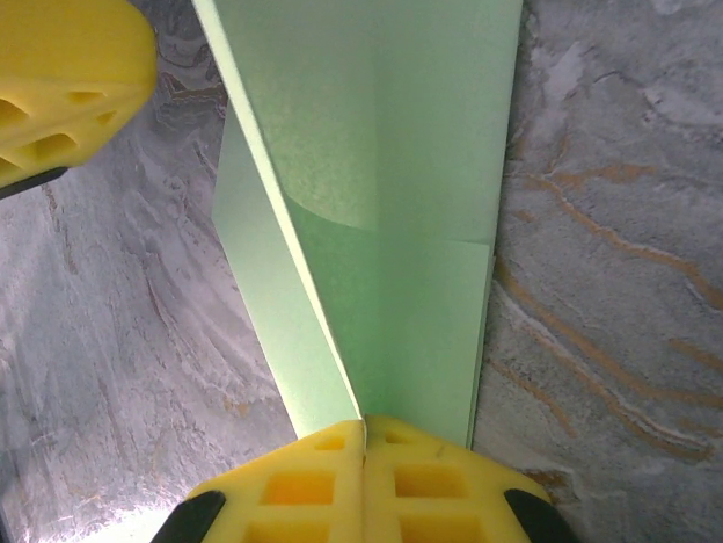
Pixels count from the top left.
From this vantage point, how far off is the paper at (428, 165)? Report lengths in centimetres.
I'd say 8.5 centimetres.
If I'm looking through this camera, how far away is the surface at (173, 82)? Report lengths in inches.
It's about 6.7 inches away.
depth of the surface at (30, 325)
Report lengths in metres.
That's 0.266 metres.
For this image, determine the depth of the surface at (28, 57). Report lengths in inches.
I'd say 2.9 inches.
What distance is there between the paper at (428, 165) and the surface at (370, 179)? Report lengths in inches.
Around 0.5 inches.
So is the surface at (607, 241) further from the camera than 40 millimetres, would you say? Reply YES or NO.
YES
